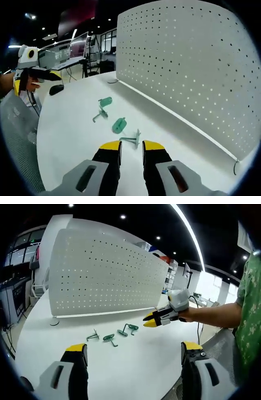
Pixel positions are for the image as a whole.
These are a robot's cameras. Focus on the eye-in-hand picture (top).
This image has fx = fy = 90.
The green hooks at pixel (119, 125) measures 2.7 centimeters across.
In the real scene, the white perforated pegboard at pixel (191, 65) and the green hooks at pixel (119, 125) are separated by 23.3 centimeters, point to point.
In camera coordinates, the green hooks at pixel (119, 125) has a depth of 20.2 centimeters.
Measured from the camera, the white table at pixel (65, 135) is 15.9 centimeters away.
